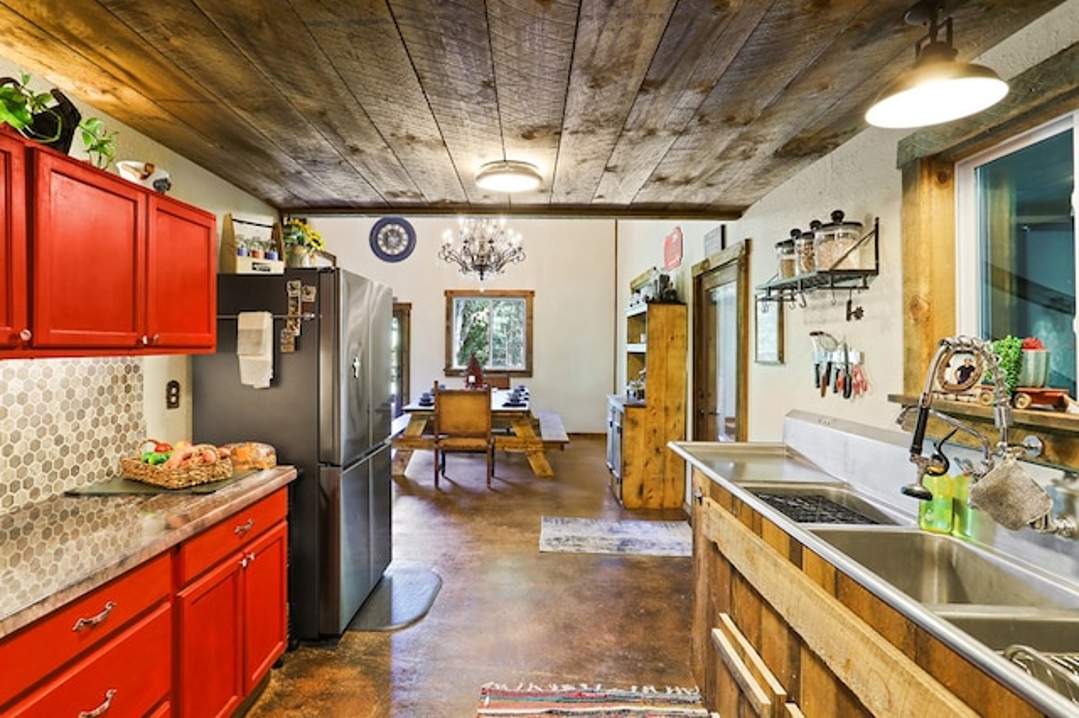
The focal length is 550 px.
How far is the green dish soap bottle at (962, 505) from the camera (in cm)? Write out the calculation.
Endpoints: (962, 473), (961, 537)
Real size ≈ 17.7 cm
Size in the image = √((962 − 961)² + (537 − 473)²) = 64 px
Depth = focal length × real size ÷ size in the image = 550 × 17.7 ÷ 64 = 152.1 cm
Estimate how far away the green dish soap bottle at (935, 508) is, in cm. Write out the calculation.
Endpoints: (936, 476), (934, 533)
Real size ≈ 16.0 cm
Size in the image = √((936 − 934)² + (533 − 476)²) = 57 px
Depth = focal length × real size ÷ size in the image = 550 × 16.0 ÷ 57 = 154.4 cm
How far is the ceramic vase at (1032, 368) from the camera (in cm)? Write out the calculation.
Endpoints: (1032, 349), (1032, 387)
Real size ≈ 9.8 cm
Size in the image = 387 − 349 = 38 px
Depth = focal length × real size ÷ size in the image = 550 × 9.8 ÷ 38 = 141.8 cm
